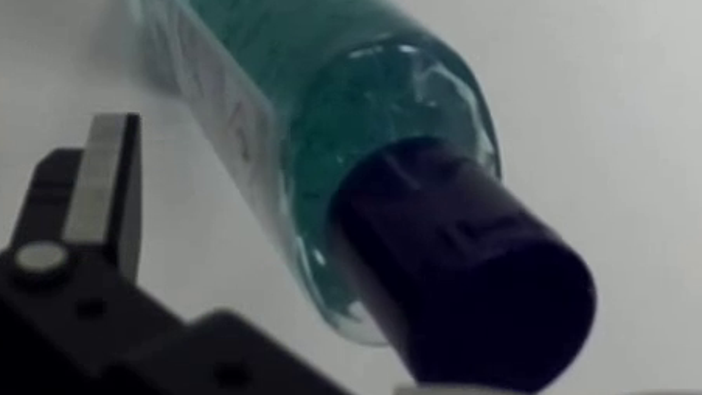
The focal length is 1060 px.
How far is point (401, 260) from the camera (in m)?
0.123
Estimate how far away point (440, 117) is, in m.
0.139
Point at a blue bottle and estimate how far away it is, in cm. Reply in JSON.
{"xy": [334, 97], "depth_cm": 13.8}
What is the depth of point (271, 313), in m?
0.256
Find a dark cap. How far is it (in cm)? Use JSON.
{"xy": [472, 283], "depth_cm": 11.8}
